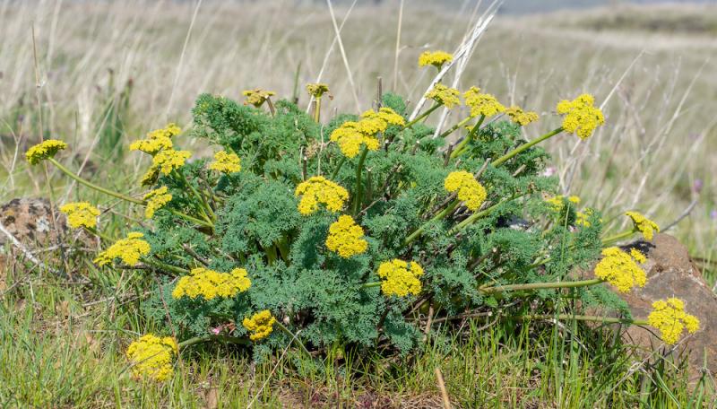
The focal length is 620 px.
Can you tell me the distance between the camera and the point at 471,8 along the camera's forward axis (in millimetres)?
4020

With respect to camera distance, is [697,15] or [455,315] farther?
[697,15]

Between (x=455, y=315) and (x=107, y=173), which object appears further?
(x=107, y=173)

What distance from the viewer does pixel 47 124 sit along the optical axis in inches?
196

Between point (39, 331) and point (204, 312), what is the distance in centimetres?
80

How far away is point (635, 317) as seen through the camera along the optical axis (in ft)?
8.76

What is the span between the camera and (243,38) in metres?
14.7

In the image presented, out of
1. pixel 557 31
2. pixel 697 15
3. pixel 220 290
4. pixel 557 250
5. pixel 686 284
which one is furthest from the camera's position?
pixel 697 15

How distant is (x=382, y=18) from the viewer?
2373cm

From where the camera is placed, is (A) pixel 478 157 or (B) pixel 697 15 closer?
(A) pixel 478 157

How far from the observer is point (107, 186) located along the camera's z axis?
12.7 feet

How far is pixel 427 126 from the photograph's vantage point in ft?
8.39

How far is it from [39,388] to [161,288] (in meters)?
0.51

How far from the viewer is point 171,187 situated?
7.99ft

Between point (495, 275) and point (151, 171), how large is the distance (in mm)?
1401

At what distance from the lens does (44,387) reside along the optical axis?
2006 mm

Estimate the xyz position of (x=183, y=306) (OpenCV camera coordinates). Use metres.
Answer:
(-0.62, 0.36, 2.19)

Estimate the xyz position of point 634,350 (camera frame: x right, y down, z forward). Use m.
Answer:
(1.06, 0.56, 2.40)

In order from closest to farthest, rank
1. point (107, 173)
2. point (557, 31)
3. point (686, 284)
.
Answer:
point (686, 284), point (107, 173), point (557, 31)

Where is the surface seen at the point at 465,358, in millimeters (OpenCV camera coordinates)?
(401, 575, 2334)

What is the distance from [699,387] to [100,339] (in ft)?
7.36

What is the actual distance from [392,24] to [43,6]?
16497 millimetres

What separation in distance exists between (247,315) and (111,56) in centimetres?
578
